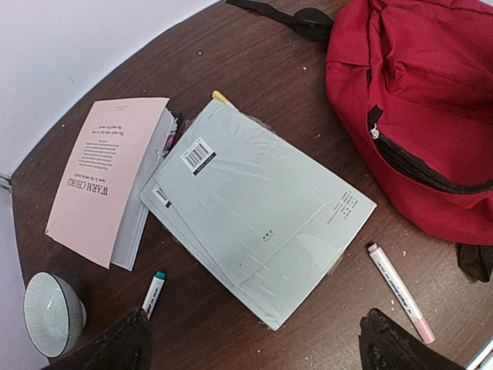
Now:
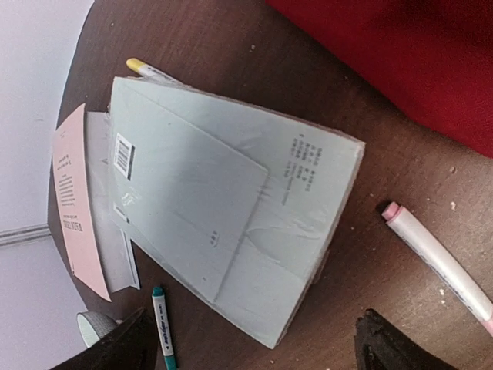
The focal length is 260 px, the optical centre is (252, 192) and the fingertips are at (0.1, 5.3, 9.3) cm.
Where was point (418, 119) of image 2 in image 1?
[399, 208]
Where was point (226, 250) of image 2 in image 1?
[274, 245]
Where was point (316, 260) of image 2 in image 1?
[336, 260]
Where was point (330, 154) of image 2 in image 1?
[361, 204]
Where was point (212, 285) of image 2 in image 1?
[245, 270]
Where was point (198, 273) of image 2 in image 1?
[235, 259]
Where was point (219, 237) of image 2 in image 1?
[273, 234]
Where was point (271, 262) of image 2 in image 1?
[306, 257]
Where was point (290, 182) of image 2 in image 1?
[336, 213]
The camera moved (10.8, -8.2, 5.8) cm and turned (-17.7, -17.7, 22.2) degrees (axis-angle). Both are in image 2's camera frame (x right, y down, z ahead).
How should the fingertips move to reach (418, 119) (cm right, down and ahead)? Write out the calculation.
Match in image 1: (399, 208)
Lens distortion: too large to triangulate
Depth by eye ≈ 10.6 cm
Right of the camera ≈ 8.1 cm
Down from the camera ≈ -3.6 cm
Offset = (right, down, depth) − fingertips = (8.1, -3.6, 10.6) − (0.1, 5.3, 9.3) = (8.0, -8.9, 1.3) cm
Is that point where the fingertips would close? no
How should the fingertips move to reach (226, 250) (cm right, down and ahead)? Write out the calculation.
Match in image 1: (274, 245)
Lens distortion: small
Without the rotation = (274, 245) rotated by (17.7, 17.7, -22.2) degrees = (362, 137)
Parallax in x = 362 − 226 = 136 px
Pixels from centre = 362 − 252 = 110 px
Depth = (focal length × move right − pixels from centre × move ahead) ÷ parallax = (260 × 10.8 − 110 × 5.8) ÷ 136 = (2808 − 638) ÷ 136 = 2170 ÷ 136 = 16.0 cm
Right of the camera = (x − centre x) × depth ÷ focal length = (226 − 252) × 16.0 ÷ 260 = -1.6 cm
Down from the camera = (y − centre y) × depth ÷ focal length = (250 − 192) × 16.0 ÷ 260 = 3.6 cm
Offset = (right, down, depth) − fingertips = (-1.6, 3.6, 16.0) − (0.1, 5.3, 9.3) = (-1.7, -1.7, 6.7) cm
Is that point where the fingertips would close? no
